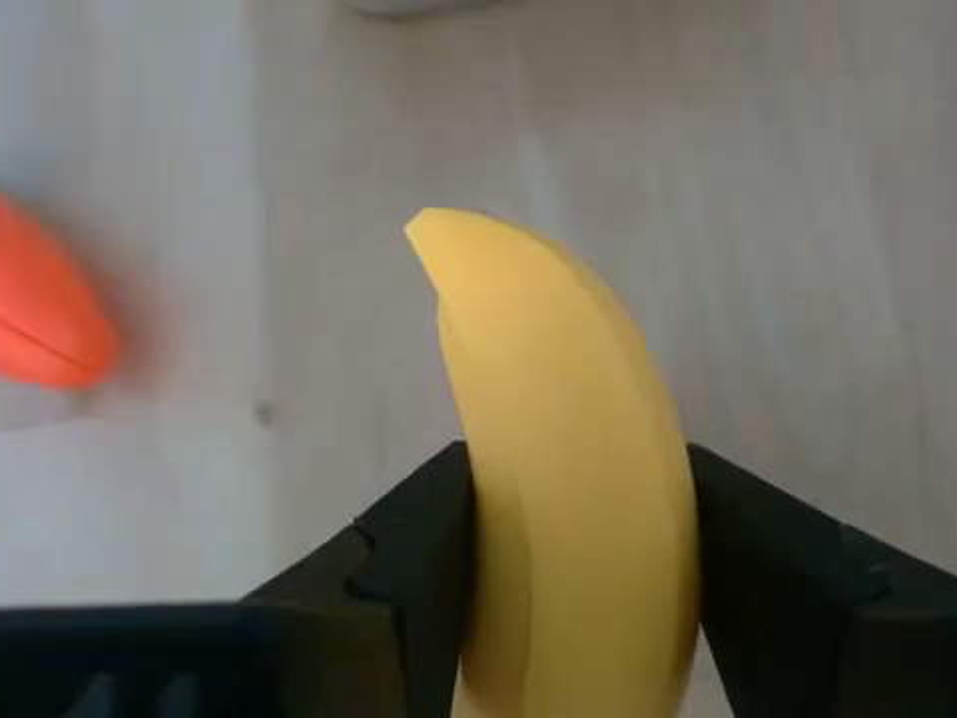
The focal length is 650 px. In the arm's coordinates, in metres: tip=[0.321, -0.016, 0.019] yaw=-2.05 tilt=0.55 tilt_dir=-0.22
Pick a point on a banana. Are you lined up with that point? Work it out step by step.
Banana: at (559, 459)
Going straight down, the gripper lands at: (583, 477)
Error right in the image ≈ -0.001 m
Error up in the image ≈ 0.002 m
Image right, in the arm's axes = (cos(yaw), sin(yaw)) = (cos(-2.05), sin(-2.05)) = (-0.461, -0.887)
Image up, in the arm's axes = (-sin(yaw), cos(yaw)) = (0.887, -0.461)
Move = error right · image right + error up · image up = -0.001 · (-0.461, -0.887) + 0.002 · (0.887, -0.461) = (0.002, 0.000) m
Goal = tip + move = (0.321, -0.016) + (0.002, 0.000) = (0.323, -0.016) m
Length of the move = √(0.002² + 0.000²) = 0.002 m
Lined up (within 0.02 m)? 0.002 < 0.02, so yes
